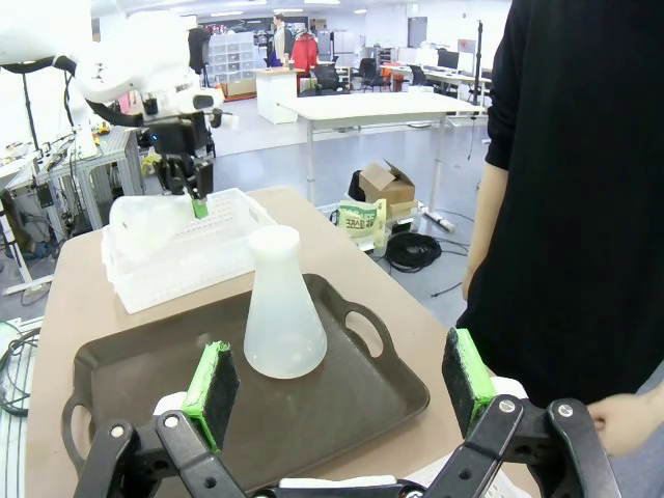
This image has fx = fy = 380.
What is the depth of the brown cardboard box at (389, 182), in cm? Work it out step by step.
Physical size ≈ 26.6 cm
Edges: (364, 192), (406, 176)
Size in pixels = √((406 − 364)² + (192 − 176)²) = 45 px
Distance = focal length × physical size ÷ size in pixels = 380 × 26.6 ÷ 45 = 224.6 cm
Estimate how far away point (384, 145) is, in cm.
422.9
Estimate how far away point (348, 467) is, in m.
0.336
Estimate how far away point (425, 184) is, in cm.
322.8
